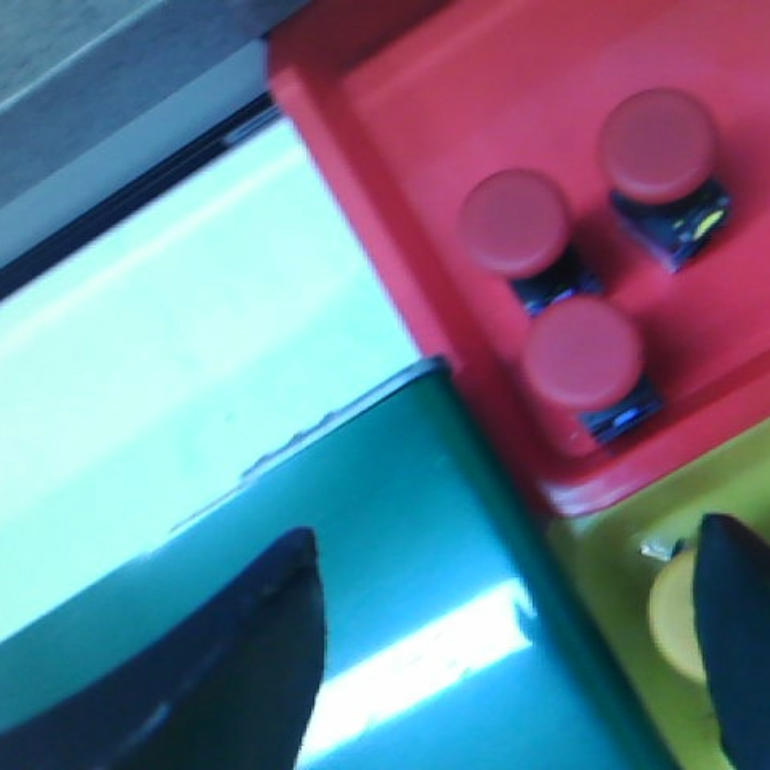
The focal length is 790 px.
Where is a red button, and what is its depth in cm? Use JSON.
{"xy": [658, 137], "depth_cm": 24.9}
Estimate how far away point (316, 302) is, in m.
0.355
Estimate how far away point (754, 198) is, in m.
0.315
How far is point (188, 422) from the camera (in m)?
0.358
